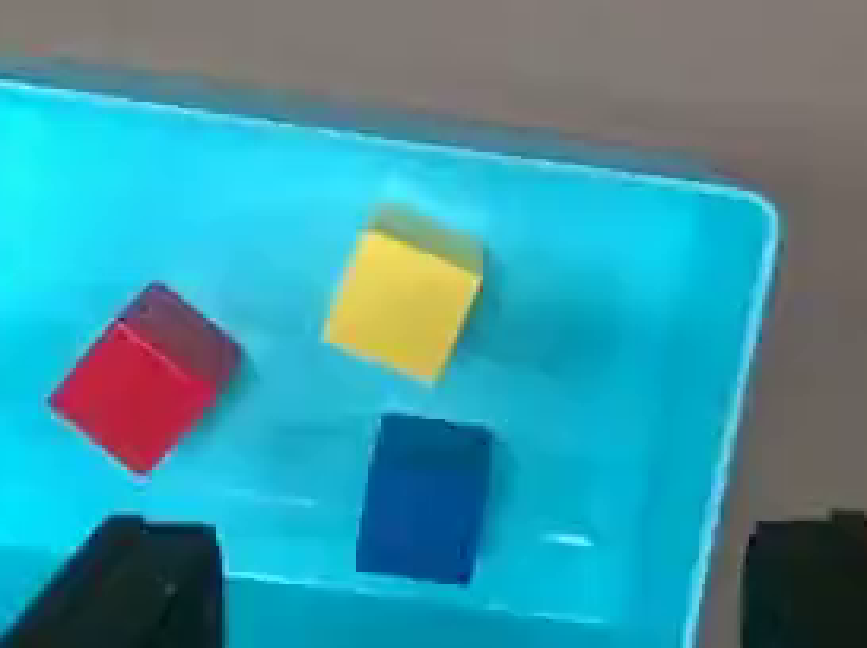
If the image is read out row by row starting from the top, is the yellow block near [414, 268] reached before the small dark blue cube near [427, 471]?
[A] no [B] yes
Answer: B
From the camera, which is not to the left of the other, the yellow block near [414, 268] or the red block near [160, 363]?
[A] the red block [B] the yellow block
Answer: B
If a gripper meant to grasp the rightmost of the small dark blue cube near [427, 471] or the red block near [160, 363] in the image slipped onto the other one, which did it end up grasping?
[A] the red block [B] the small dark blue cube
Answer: A
